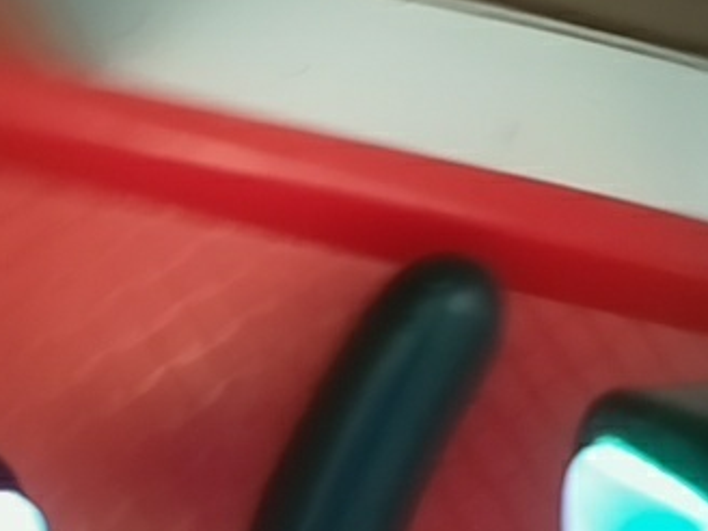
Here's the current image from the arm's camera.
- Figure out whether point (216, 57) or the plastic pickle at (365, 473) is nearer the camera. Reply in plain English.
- The plastic pickle at (365, 473) is nearer the lens.
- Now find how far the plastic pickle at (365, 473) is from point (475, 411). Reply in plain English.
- About 1.1 inches, straight-line.
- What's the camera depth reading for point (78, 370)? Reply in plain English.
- I'd estimate 4.9 inches.
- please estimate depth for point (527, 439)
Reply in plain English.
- Maybe 5.3 inches.
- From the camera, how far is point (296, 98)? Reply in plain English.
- I'd say 5.5 inches.
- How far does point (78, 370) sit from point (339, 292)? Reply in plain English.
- Best guess: 1.9 inches.
